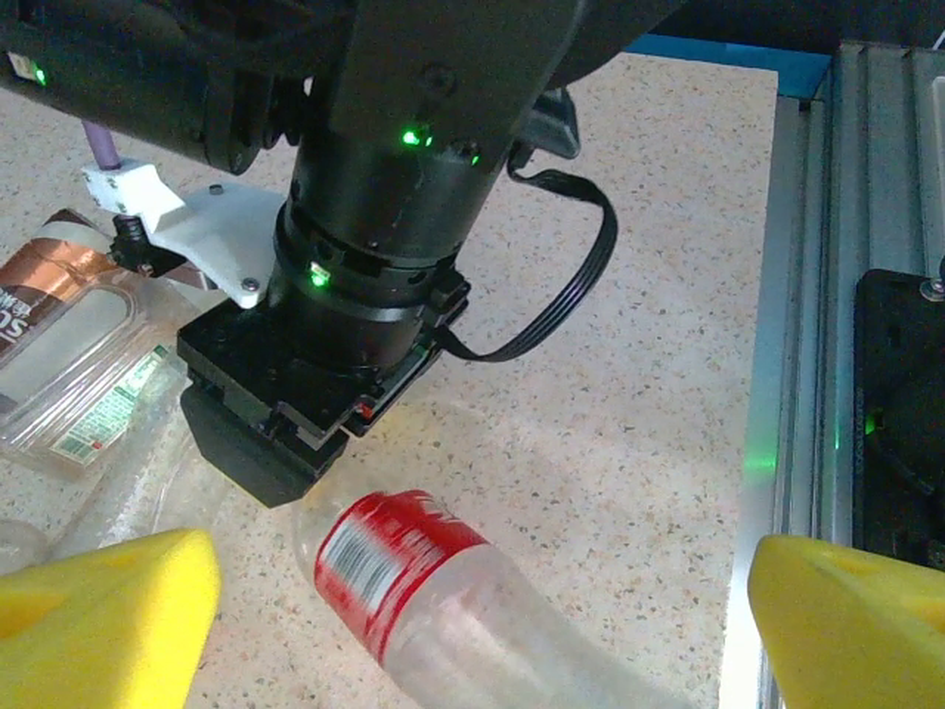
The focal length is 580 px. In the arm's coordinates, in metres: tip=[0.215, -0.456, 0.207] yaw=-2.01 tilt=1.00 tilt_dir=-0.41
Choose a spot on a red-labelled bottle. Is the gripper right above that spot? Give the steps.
Red-labelled bottle: pixel (430, 578)
Where the gripper would land: (503, 643)
Error right in the image ≈ -0.025 m
Error up in the image ≈ 0.017 m
Image right, in the arm's axes = (cos(yaw), sin(yaw)) = (cos(-2.01), sin(-2.01)) = (-0.425, -0.905)
Image up, in the arm's axes = (-sin(yaw), cos(yaw)) = (0.905, -0.425)
Move = error right * image right + error up * image up = -0.025 * (-0.425, -0.905) + 0.017 * (0.905, -0.425) = (0.026, 0.015) m
New position = tip + move = (0.215, -0.456) + (0.026, 0.015) = (0.241, -0.441) m
Distance to move = sqrt(0.026^2 + 0.015^2) = 0.030 m
Lined up (within 0.02 m)? 0.030 >= 0.02, so no
